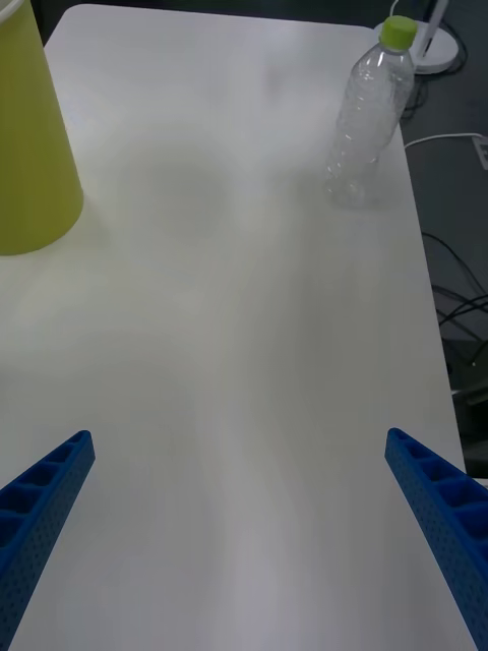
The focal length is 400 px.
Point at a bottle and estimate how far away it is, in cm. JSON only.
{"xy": [369, 123], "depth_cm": 42.0}
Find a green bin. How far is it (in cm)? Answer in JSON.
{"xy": [24, 143], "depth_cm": 37.0}
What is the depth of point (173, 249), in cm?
47.9
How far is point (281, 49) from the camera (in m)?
0.701
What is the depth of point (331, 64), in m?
0.683
